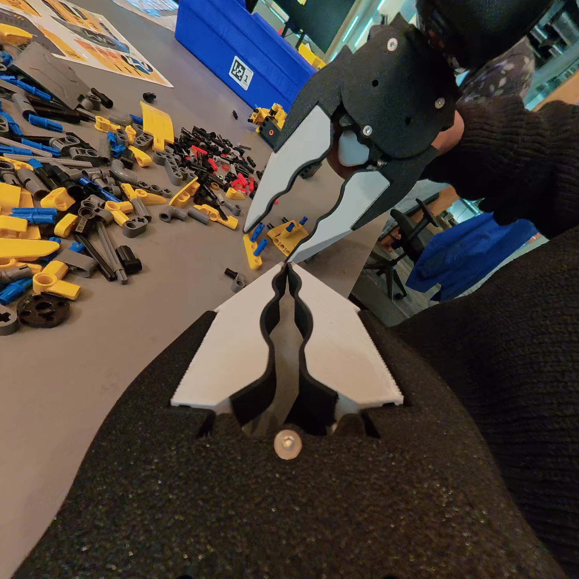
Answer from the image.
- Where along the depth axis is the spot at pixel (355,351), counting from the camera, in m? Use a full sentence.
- In camera coordinates, the spot at pixel (355,351) has a depth of 0.079 m.
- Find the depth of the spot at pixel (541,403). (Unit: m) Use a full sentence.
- The distance between the lens and the spot at pixel (541,403) is 0.138 m.
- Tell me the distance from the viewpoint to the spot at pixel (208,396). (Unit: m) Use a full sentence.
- The range from the camera to the spot at pixel (208,396) is 0.065 m.
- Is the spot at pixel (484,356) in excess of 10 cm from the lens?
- Yes.
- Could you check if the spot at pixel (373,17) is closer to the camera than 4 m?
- No.
